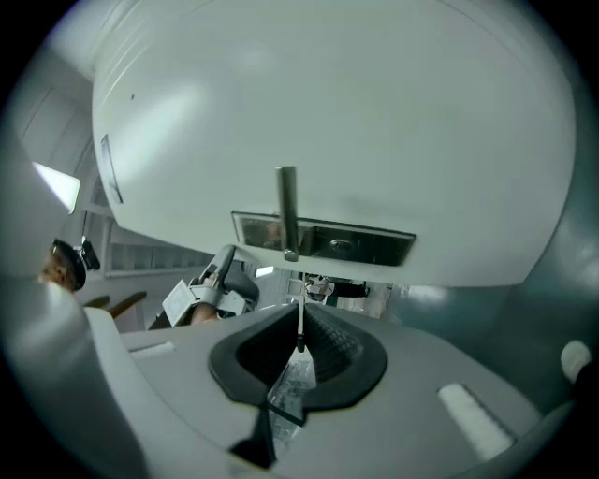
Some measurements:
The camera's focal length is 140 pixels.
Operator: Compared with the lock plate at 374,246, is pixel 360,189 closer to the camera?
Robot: Yep.
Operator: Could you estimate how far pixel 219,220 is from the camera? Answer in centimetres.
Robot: Pixel 219,220 sits about 26 centimetres away.
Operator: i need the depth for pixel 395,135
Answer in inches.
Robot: 5 inches or so.
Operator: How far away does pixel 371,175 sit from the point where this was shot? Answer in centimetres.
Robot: Its depth is about 17 centimetres.
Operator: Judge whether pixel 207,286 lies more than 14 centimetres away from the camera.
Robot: Yep.
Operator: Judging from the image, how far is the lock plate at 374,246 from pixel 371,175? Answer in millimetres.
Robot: I get 111 millimetres.
